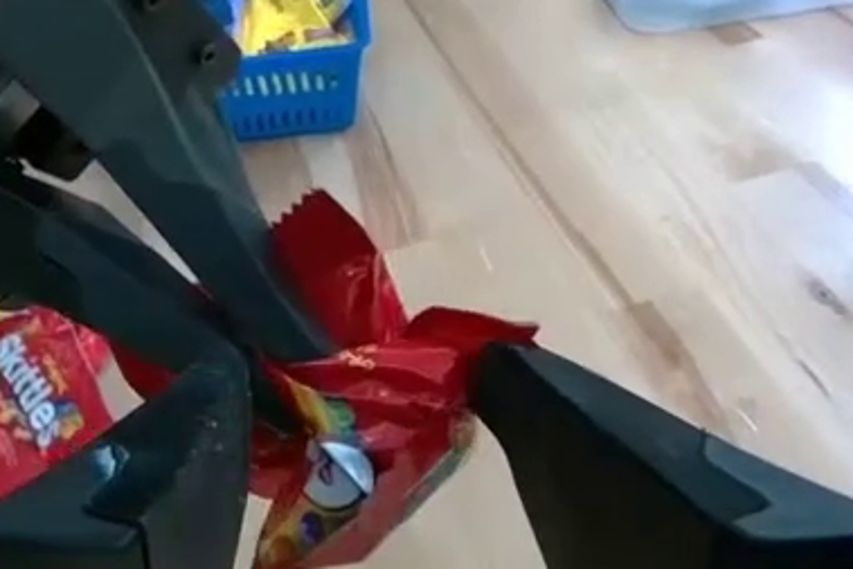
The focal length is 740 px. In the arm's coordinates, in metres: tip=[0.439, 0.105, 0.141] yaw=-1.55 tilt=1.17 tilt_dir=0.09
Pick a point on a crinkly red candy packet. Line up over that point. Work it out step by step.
Crinkly red candy packet: pixel (365, 410)
Where the gripper would land: (398, 381)
Gap right in the image ≈ -0.005 m
Gap up in the image ≈ -0.005 m
Image right, in the arm's axes = (cos(yaw), sin(yaw)) = (cos(-1.55), sin(-1.55)) = (0.021, -1.000)
Image up, in the arm's axes = (-sin(yaw), cos(yaw)) = (1.000, 0.021)
Move = gap right × image right + gap up × image up = -0.005 × (0.021, -1.000) + (-0.005) × (1.000, 0.021) = (-0.005, 0.005) m
Goal = tip + move = (0.439, 0.105) + (-0.005, 0.005) = (0.434, 0.110) m
Distance to move = √((-0.005)² + 0.005²) = 0.007 m
Lined up already (within 0.02 m)? 0.007 < 0.02, so yes
